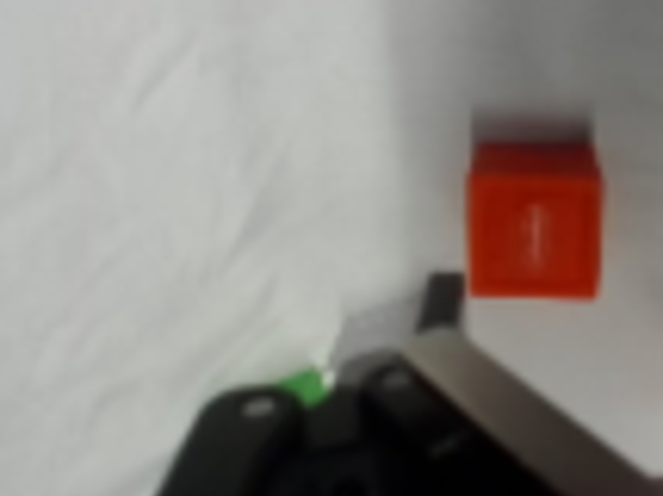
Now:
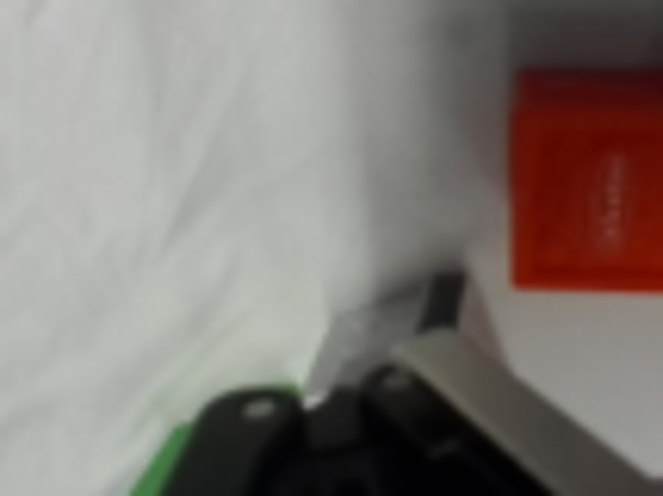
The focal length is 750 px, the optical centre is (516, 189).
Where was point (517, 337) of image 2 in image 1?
[479, 334]
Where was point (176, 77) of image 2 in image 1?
[238, 147]
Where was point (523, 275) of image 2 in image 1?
[477, 286]
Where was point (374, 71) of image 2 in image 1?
[377, 143]
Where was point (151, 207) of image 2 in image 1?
[216, 238]
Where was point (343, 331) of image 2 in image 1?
[353, 328]
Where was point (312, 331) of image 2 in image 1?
[330, 329]
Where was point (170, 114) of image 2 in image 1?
[232, 172]
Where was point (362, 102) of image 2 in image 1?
[368, 164]
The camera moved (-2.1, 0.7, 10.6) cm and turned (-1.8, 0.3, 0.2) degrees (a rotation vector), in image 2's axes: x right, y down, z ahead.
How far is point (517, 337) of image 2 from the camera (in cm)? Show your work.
Same point in image 1: (479, 334)
Lens distortion: small
Corrected for the turn = (479, 334) rotated by (1.8, -0.3, -0.2) degrees = (476, 310)
Disparity in x = 476 - 517 = -41 px
Pixels from centre = 476 - 516 = -40 px
Depth = (focal length · move right - pixels from centre · move ahead) / disparity = (750 · (-2.1) - (-40) · 10.6) / (-41) = (-1575 - (-424)) / (-41) = -1151 / (-41) = 28.1 cm
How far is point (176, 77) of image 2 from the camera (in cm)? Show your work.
Same point in image 1: (238, 147)
Lens distortion: small
Corrected for the turn = (238, 147) rotated by (1.8, -0.3, -0.2) degrees = (233, 124)
Disparity in x = 233 - 176 = 57 px
Pixels from centre = 233 - 516 = -283 px
Depth = (focal length · move right - pixels from centre · move ahead) / disparity = (750 · (-2.1) - (-283) · 10.6) / 57 = (-1575 - (-2999.8)) / 57 = 1424.8 / 57 = 25.0 cm
